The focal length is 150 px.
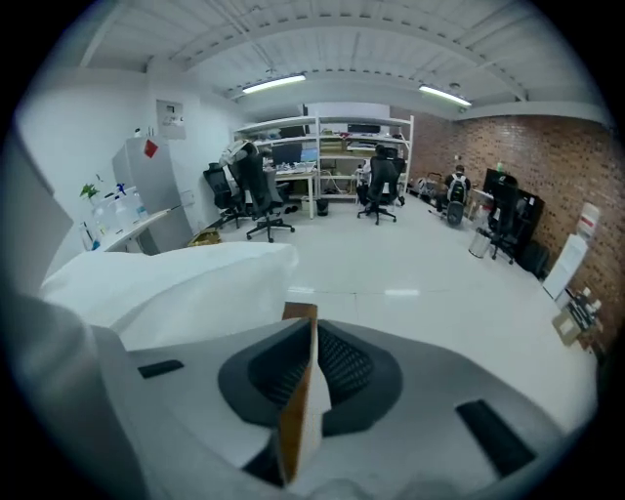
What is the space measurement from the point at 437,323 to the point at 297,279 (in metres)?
1.166

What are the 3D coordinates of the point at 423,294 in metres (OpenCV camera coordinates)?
(0.907, 0.382, 1.037)

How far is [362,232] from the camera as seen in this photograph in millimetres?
1949

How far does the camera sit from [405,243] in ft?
5.533

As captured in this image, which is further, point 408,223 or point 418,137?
point 418,137

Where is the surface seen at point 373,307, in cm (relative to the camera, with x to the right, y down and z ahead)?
(42.8, 42.9, 99.5)

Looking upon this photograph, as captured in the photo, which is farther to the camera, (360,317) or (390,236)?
(390,236)

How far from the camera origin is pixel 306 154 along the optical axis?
2.279 meters

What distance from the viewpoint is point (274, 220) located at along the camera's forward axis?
84.36 inches

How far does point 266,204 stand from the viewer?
1.588 metres

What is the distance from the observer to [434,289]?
1.061m

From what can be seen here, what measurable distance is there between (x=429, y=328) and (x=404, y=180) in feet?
9.636

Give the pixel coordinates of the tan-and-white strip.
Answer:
[293, 431]

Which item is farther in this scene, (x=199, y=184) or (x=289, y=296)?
(x=199, y=184)

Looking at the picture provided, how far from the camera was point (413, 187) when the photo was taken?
3835 mm

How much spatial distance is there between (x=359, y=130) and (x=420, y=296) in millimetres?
5175

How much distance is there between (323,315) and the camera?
3.163 ft

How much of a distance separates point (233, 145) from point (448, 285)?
2438mm
